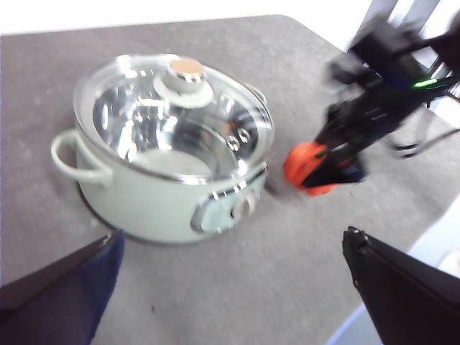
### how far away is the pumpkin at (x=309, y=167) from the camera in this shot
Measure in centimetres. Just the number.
46.2

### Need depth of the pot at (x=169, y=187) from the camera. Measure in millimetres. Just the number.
334

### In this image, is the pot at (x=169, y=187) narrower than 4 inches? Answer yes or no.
No

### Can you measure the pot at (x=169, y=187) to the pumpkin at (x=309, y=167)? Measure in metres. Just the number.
0.216

